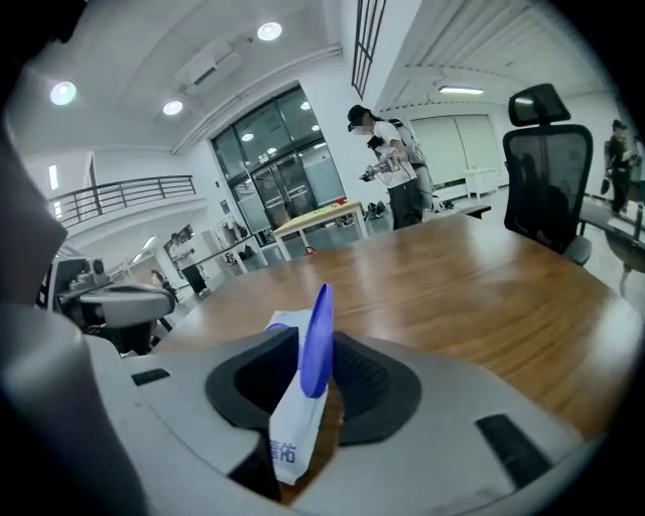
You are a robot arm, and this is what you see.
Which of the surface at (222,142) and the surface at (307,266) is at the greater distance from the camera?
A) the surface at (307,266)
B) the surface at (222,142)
B
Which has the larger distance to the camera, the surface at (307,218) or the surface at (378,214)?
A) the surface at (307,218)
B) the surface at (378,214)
B
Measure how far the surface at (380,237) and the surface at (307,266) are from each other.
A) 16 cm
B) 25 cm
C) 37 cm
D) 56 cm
B
